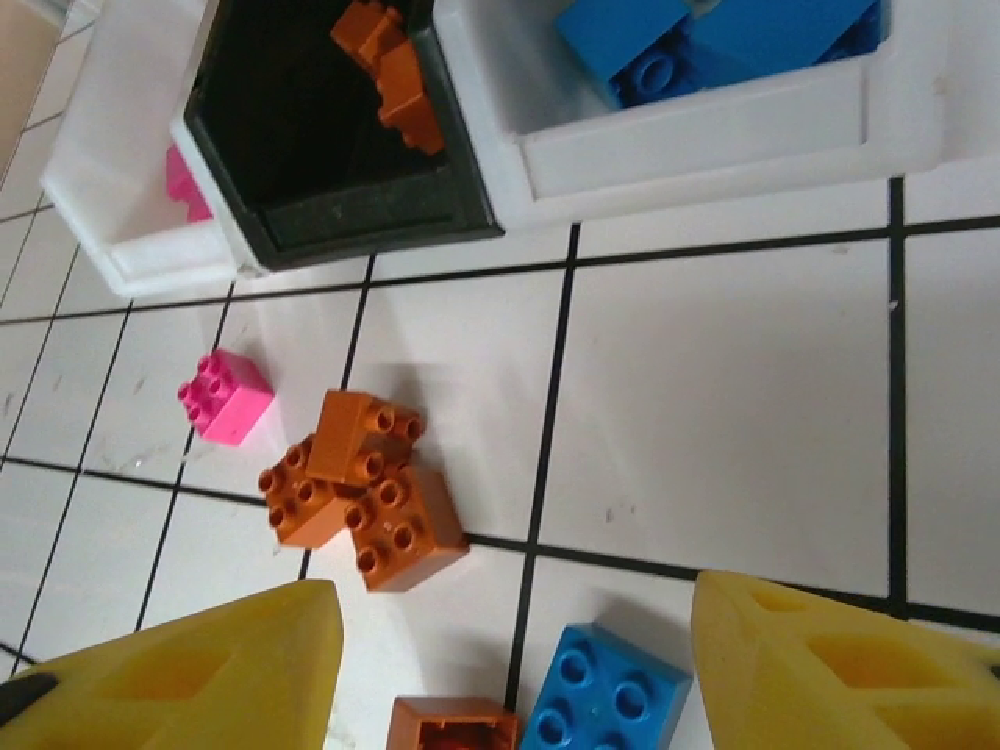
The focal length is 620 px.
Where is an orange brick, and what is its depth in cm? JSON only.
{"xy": [408, 535], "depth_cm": 20.0}
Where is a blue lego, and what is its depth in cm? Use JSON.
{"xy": [610, 696], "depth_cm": 15.5}
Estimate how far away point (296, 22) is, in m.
0.271
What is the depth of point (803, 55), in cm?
16.3
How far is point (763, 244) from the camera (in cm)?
18.9
